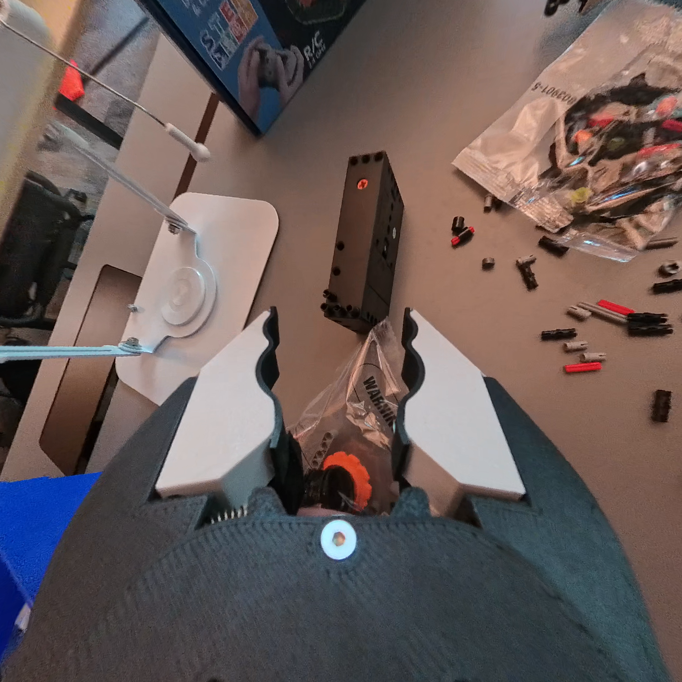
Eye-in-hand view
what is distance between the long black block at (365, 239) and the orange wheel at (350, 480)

approximately 0.147m

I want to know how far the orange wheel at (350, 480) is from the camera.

approximately 0.179m

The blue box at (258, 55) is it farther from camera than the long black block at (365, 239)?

yes

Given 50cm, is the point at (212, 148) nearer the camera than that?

yes

